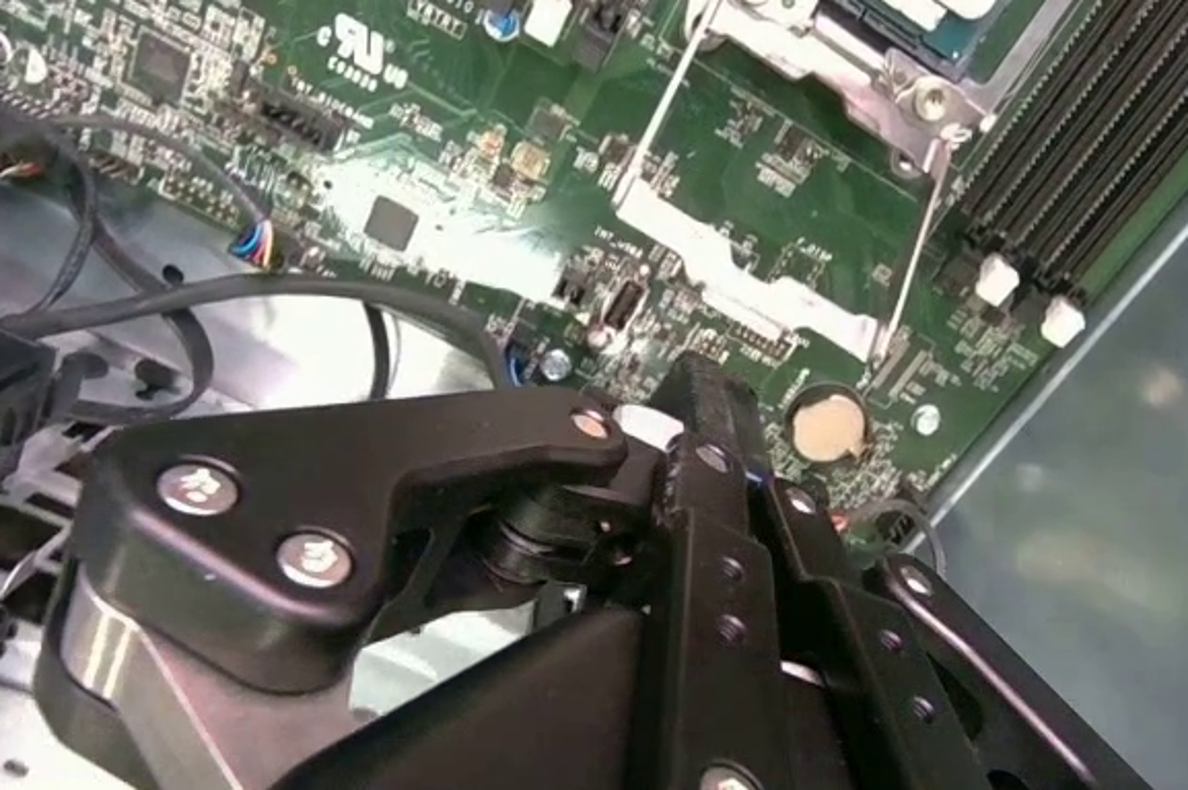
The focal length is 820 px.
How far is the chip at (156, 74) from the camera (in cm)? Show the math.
Real size: about 1.3 cm
Opposite edges: (150, 95), (168, 42)
Size in pixels = sqrt((168 - 150)^2 + (95 - 42)^2) = 56 px
Distance from the camera = focal length * real size / size in pixels = 820 * 1.3 / 56 = 19.0 cm
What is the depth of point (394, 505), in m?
0.082
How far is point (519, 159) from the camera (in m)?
0.192
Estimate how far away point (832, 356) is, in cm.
21.8
